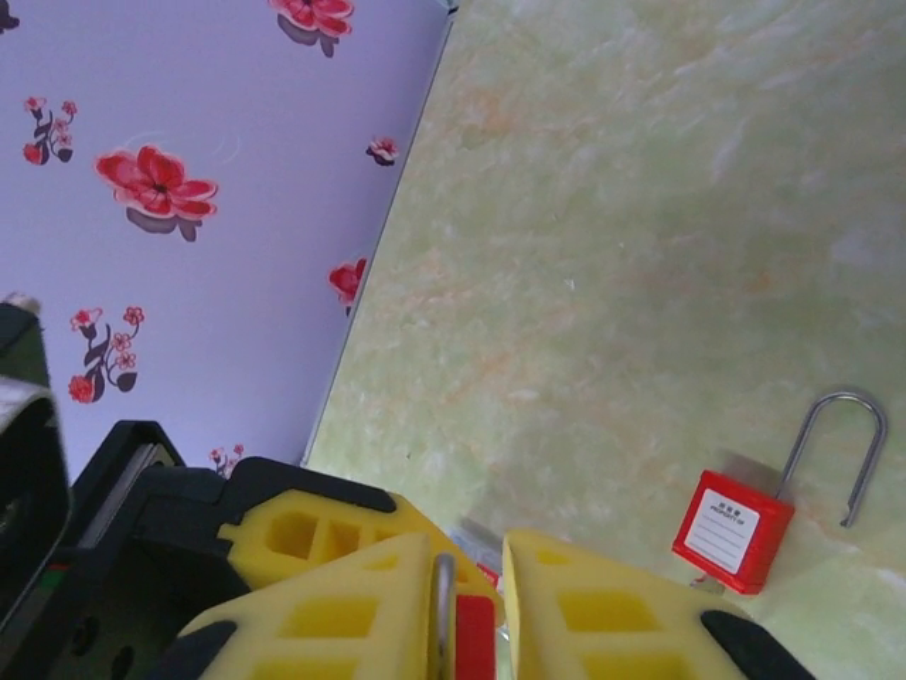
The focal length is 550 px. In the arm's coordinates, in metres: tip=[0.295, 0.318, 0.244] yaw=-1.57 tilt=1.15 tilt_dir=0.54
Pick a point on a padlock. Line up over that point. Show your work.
Padlock: pixel (734, 524)
Going straight down, the gripper lands at: (883, 583)
Gap right in the picture ≈ -0.046 m
Gap up in the picture ≈ 0.027 m
Picture right, in the arm's axes = (cos(yaw), sin(yaw)) = (cos(-1.57), sin(-1.57)) = (0.001, -1.000)
Picture up, in the arm's axes = (-sin(yaw), cos(yaw)) = (1.000, 0.001)
Move = gap right × picture right + gap up × picture up = -0.046 × (0.001, -1.000) + 0.027 × (1.000, 0.001) = (0.027, 0.046) m
Target = tip + move = (0.295, 0.318) + (0.027, 0.046) = (0.322, 0.364) m
Length of the move = √(0.027² + 0.046²) = 0.053 m
Lined up to begin with (within 0.02 m)? 0.053 ≥ 0.02, so no
